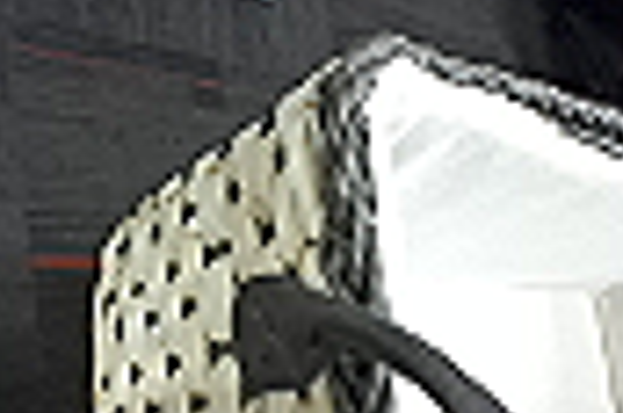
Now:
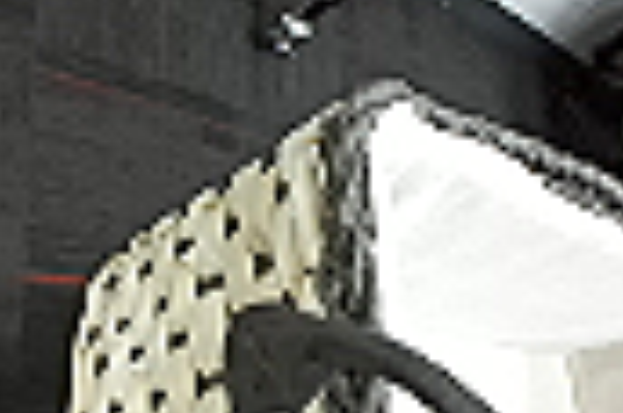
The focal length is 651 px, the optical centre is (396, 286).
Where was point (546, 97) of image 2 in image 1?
[546, 12]
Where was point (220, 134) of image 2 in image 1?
[209, 91]
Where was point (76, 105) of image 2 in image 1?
[58, 79]
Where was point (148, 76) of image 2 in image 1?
[128, 39]
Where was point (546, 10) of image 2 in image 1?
out of view
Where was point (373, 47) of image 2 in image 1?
out of view
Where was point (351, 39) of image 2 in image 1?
out of view
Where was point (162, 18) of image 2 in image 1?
out of view
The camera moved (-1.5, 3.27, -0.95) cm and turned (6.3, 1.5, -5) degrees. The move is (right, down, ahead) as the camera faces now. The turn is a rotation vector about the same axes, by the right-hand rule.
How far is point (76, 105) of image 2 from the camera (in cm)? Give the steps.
Same point in image 1: (58, 79)
Lens distortion: small
Corrected for the turn = (58, 79) rotated by (-6.3, -1.5, 5) degrees = (63, 125)
Disparity in y = 125 - 105 = 20 px
Pixels from centre = 125 - 286 = -161 px
Depth = (focal length * move down - pixels from centre * move ahead) / disparity = (651 * 3.27 - (-161) * (-0.95)) / 20 = (2128.77 - 152.95) / 20 = 1975.82 / 20 = 98.8 cm
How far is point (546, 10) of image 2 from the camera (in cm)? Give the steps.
Same point in image 1: out of view, so can't triangulate
Depth by eye ≈ 194.1 cm
